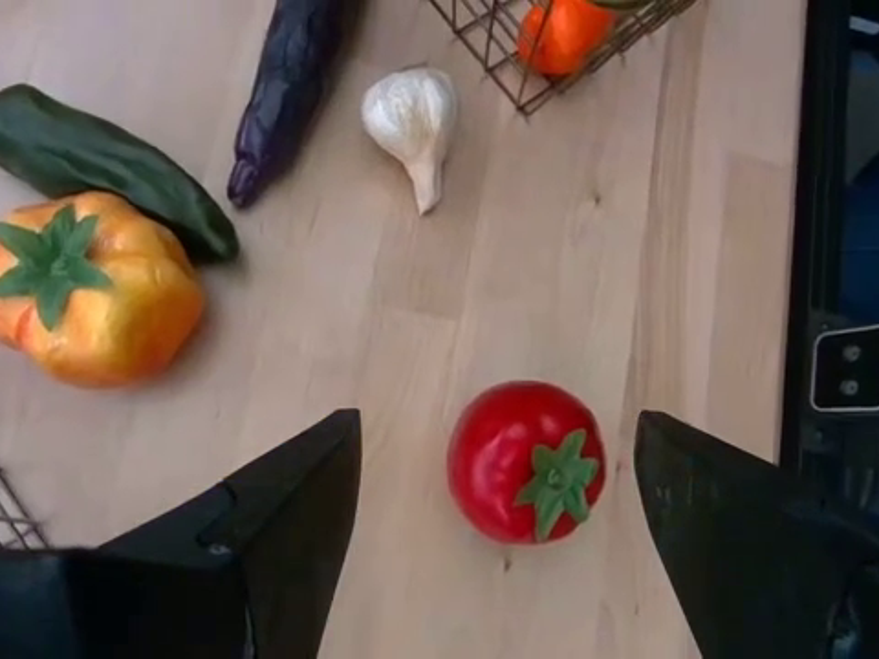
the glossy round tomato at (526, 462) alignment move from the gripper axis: 2.9 centimeters to the right, 7.1 centimeters down
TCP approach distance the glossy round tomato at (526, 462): 10.6 centimeters
